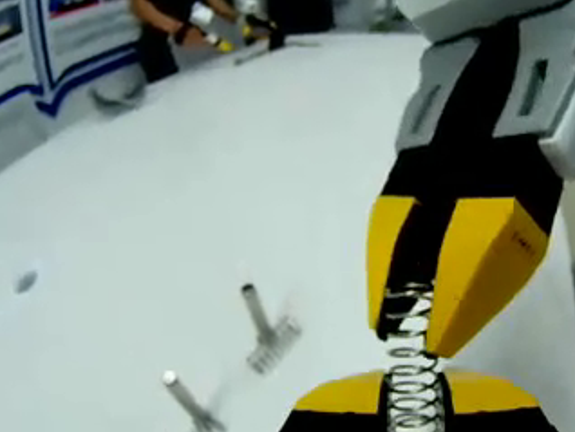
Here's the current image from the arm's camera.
what depth is the surface at (339, 322) at
30.8 cm

camera to the surface at (152, 416) distance pls
25.9 cm

Relative to the camera, is the surface at (427, 22) nearer than the surface at (317, 174)? Answer yes or no.
Yes

Depth to the surface at (116, 116), please.
97.3 cm

